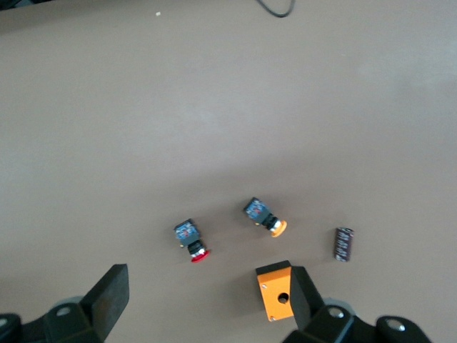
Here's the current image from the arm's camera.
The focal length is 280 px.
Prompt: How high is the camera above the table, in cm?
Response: ~53.4 cm.

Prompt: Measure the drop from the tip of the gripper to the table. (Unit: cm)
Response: ~37.7 cm.

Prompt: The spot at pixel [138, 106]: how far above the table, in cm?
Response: ~0.0 cm.

